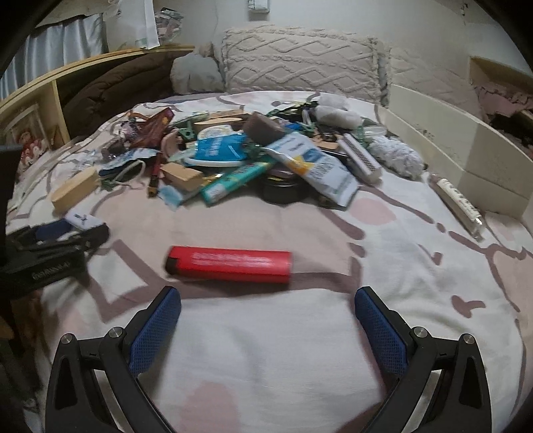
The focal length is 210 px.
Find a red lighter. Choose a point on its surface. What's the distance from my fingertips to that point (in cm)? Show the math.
Where the fingertips would meet: pixel (270, 285), depth ≈ 12.9 cm
Red lighter: pixel (229, 264), depth ≈ 11.3 cm
Forward = object depth − fingertip depth = 11.3 − 12.9 = -1.6 cm
Right of the fingertips ≈ -2.3 cm
Down from the fingertips ≈ -1.7 cm
Total distance = √(forward² + right² + down²) = √((-1.6)² + (-2.3)² + (-1.7)²) = 3.3 cm
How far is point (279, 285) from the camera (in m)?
0.110
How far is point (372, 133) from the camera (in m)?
0.238
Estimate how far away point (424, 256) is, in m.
0.121
